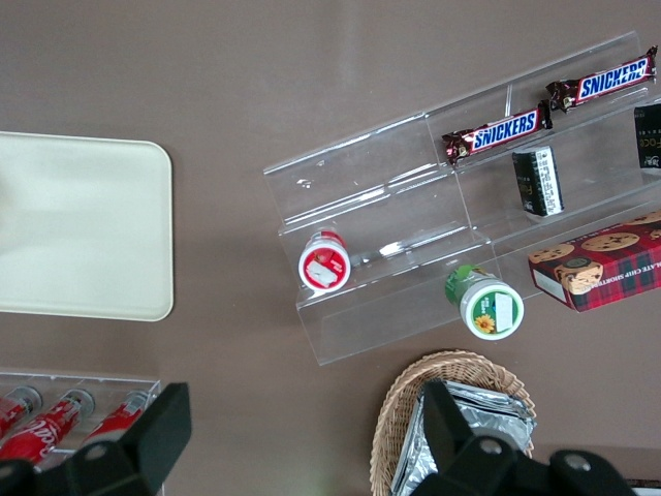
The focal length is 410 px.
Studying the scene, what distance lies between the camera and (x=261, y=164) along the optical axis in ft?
1.837

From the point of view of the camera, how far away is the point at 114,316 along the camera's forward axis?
60.5 cm

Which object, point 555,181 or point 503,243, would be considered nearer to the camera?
point 555,181

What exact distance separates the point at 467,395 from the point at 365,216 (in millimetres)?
279

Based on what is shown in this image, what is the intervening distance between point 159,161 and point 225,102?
121 mm

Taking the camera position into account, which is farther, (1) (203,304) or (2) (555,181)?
(1) (203,304)

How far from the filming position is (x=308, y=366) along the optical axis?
61.7cm

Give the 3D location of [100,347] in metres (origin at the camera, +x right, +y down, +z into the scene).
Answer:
(-0.354, 0.154, 0.619)

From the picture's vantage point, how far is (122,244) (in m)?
0.586

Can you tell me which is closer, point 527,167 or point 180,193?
point 527,167

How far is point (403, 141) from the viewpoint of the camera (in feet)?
1.809

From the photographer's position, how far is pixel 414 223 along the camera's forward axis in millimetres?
581

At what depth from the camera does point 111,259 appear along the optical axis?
0.590 m

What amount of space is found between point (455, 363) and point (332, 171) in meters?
0.327

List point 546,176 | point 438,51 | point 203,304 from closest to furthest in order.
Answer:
point 546,176
point 438,51
point 203,304

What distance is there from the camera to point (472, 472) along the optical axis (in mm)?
93

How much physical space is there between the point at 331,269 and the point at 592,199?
394 millimetres

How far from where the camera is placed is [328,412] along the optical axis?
633mm

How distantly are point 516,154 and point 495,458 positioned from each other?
1.479 feet

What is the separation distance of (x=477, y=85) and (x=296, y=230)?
307 millimetres

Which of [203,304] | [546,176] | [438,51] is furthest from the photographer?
[203,304]

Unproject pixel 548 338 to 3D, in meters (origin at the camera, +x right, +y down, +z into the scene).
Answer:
(0.314, 0.138, 0.610)

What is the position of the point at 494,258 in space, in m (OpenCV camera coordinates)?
(0.181, 0.016, 0.472)
